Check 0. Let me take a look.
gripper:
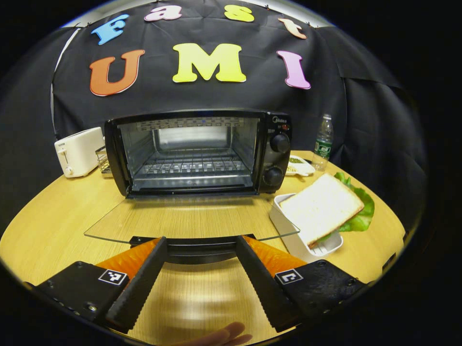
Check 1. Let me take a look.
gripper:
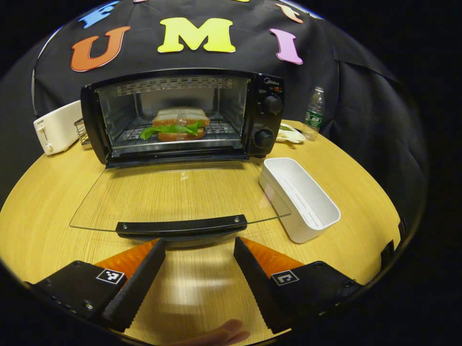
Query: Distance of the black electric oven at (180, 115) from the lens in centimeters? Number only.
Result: 25.8
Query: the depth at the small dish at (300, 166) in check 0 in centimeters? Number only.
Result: 44.2
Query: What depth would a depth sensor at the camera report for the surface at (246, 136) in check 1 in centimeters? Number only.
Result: 26.2
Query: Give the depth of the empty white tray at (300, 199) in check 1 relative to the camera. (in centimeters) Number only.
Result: 23.4
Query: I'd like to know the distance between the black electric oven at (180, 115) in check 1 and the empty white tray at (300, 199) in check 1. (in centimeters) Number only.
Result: 26.8
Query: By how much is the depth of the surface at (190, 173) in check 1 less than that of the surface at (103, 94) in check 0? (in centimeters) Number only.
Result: 16.3
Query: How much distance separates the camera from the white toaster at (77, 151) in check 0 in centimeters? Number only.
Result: 28.2
